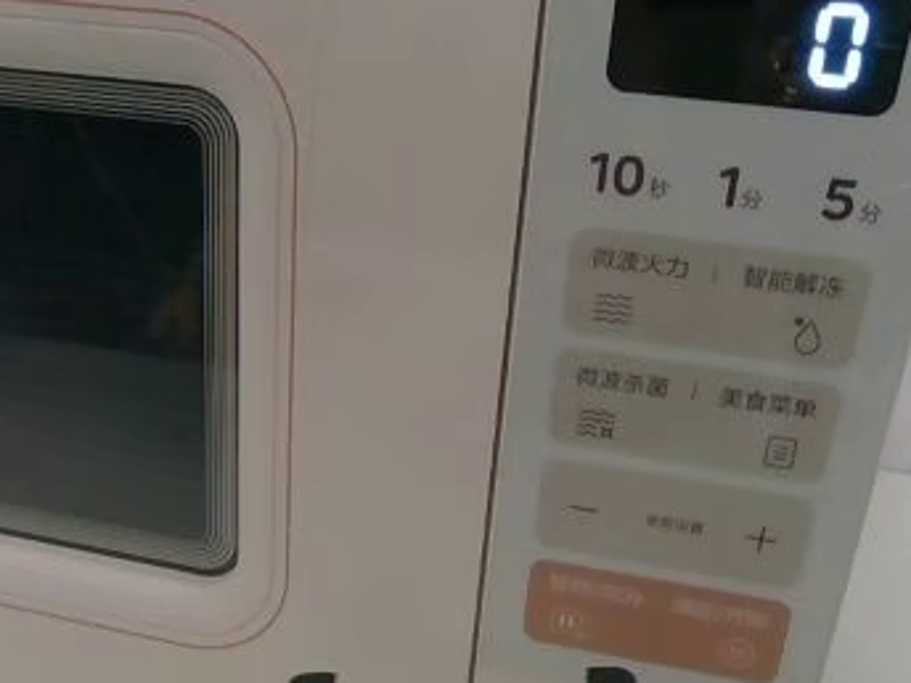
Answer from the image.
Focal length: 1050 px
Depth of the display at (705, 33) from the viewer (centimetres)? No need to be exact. It's roughly 20 centimetres from the lens.
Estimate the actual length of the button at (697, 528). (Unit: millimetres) I make the button at (697, 528) about 59 millimetres.
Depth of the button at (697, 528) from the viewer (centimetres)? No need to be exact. Somewhere near 24 centimetres.
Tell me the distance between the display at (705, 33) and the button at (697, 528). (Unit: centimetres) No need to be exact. That's roughly 11 centimetres.
